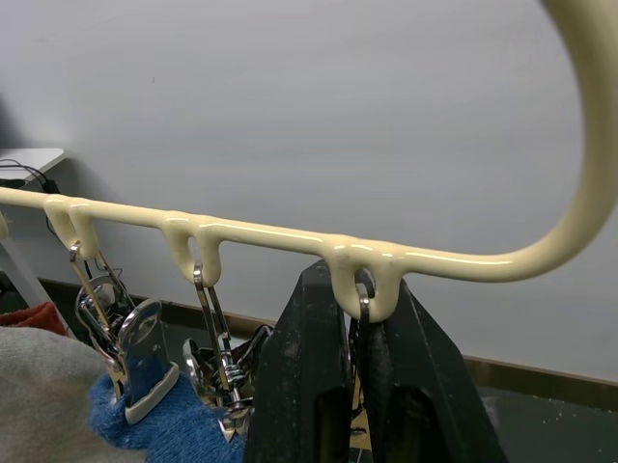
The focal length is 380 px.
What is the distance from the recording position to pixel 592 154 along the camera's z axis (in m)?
0.062

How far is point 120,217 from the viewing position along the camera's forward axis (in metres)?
0.095

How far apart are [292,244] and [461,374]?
1.51 inches

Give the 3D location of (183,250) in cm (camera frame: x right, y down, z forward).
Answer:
(-3.0, 0.5, 9.1)

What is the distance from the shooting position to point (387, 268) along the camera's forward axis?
70 mm

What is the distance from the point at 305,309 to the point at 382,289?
0.051 feet

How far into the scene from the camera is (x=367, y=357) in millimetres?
72

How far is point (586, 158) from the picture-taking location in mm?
62

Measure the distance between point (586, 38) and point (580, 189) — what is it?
0.024m

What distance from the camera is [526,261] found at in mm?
67

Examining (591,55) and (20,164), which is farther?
(20,164)

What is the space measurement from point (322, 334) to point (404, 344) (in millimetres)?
14

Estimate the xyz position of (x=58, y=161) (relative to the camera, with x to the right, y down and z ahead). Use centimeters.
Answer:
(-62.4, -16.7, 93.6)

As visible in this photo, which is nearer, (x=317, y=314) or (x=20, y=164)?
(x=317, y=314)

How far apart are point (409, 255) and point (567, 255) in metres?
0.028

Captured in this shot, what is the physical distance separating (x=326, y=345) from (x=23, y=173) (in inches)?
42.07

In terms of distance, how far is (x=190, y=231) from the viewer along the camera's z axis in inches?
3.40

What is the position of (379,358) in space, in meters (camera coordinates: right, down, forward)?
(0.013, 0.023, 0.067)

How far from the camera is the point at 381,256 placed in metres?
0.070

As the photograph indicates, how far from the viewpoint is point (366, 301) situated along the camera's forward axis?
2.89 inches
